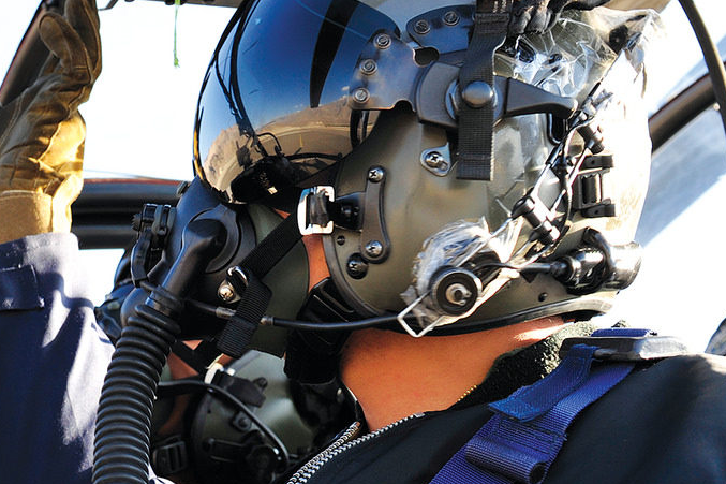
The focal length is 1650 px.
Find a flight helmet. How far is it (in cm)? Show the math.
Position in the image: (438, 123)
Opposite edges: (220, 44), (641, 200)
Apparent span = √((641 - 220)² + (200 - 44)²) = 449 px
True span ≈ 28.2 cm
Depth = focal length · true span / apparent span = 1650 · 28.2 / 449 = 103.6 cm
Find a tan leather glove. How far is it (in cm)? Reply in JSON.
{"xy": [32, 131], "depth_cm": 133.3}
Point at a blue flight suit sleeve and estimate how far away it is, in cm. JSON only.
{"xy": [42, 408], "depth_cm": 118.4}
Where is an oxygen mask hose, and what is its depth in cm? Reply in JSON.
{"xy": [135, 420], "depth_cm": 106.9}
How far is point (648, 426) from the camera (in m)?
0.889
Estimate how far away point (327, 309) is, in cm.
105.7
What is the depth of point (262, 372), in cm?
171.8
